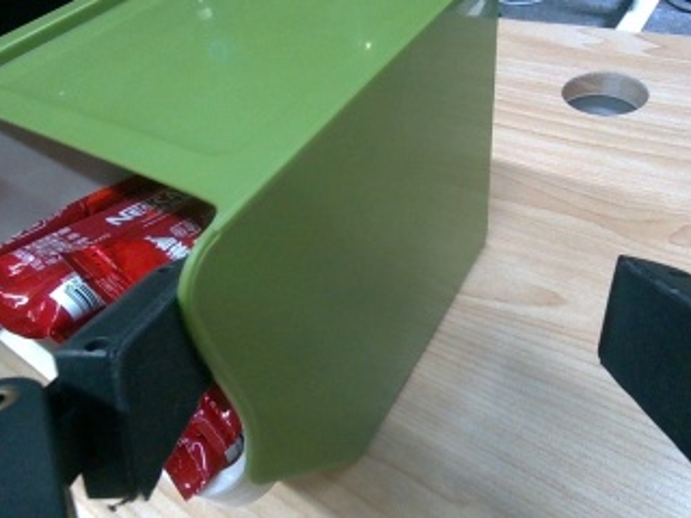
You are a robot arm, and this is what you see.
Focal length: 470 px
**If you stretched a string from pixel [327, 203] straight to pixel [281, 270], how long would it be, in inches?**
0.7in

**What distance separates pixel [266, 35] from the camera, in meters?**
0.130m

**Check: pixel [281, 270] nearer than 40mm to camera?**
no

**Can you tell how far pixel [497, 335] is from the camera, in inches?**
7.7in

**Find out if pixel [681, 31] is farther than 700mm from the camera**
yes

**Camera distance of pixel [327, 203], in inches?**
3.9in

